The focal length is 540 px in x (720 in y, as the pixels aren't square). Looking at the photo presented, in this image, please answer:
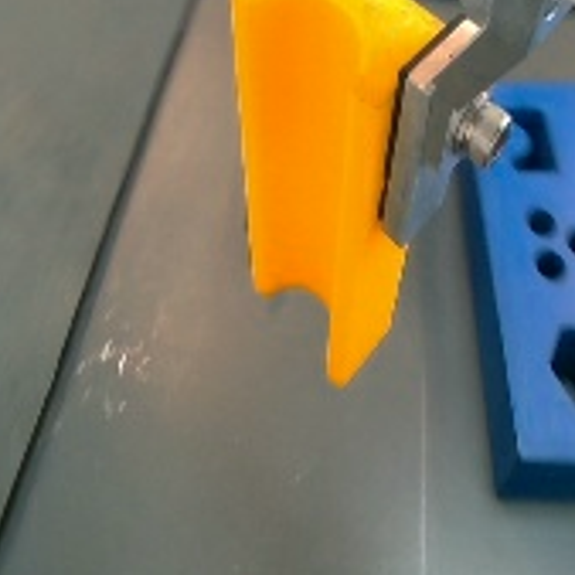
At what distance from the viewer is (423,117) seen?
10.3 centimetres

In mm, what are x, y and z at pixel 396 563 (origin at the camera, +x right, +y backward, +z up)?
(62, -311, -118)

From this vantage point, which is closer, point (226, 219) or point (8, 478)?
point (8, 478)

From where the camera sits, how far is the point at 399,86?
0.108 m

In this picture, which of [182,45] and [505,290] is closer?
[505,290]

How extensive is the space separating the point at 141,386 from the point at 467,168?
10.37 inches

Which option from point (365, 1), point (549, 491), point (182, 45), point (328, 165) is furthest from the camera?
point (182, 45)

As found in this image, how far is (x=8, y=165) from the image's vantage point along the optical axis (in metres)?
0.380

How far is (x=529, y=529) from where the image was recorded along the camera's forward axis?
313mm

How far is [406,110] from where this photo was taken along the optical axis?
0.106 meters

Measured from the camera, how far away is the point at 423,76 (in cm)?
10.2

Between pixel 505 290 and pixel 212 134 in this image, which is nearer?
pixel 505 290

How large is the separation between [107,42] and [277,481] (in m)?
0.324

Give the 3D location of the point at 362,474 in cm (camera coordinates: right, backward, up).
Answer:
(4.6, -33.4, -8.6)

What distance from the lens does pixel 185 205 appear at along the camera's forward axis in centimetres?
43.8

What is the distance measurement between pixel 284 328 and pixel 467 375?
0.128 m

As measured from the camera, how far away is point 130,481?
0.342m

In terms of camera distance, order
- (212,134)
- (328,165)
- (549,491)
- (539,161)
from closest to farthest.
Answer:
1. (328,165)
2. (549,491)
3. (539,161)
4. (212,134)

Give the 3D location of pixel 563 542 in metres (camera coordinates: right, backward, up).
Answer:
(0.159, -0.309, -0.110)

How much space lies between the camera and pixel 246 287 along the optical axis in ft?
1.310

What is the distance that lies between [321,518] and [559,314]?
169 millimetres

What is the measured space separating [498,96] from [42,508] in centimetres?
38.4

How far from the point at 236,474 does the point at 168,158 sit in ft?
0.736
